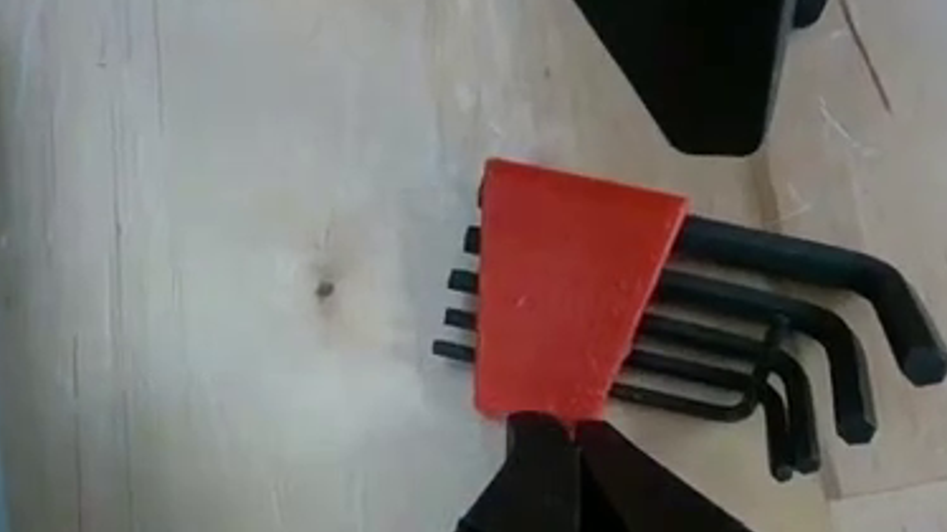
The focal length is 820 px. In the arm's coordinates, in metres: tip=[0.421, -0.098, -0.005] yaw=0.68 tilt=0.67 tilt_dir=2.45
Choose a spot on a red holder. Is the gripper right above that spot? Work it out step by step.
Red holder: pixel (573, 287)
Where the gripper would land: (582, 463)
Offset right in the image ≈ 0.000 m
Offset up in the image ≈ 0.023 m
Image right, in the arm's axes = (cos(yaw), sin(yaw)) = (cos(0.68), sin(0.68)) = (0.778, 0.629)
Image up, in the arm's axes = (-sin(yaw), cos(yaw)) = (-0.629, 0.778)
Move = offset right × image right + offset up × image up = 0.000 × (0.778, 0.629) + 0.023 × (-0.629, 0.778) = (-0.014, 0.018) m
New position = tip + move = (0.421, -0.098) + (-0.014, 0.018) = (0.407, -0.080) m
Distance to move = √((-0.014)² + 0.018²) = 0.023 m
Lined up (within 0.02 m)? 0.023 ≥ 0.02, so no
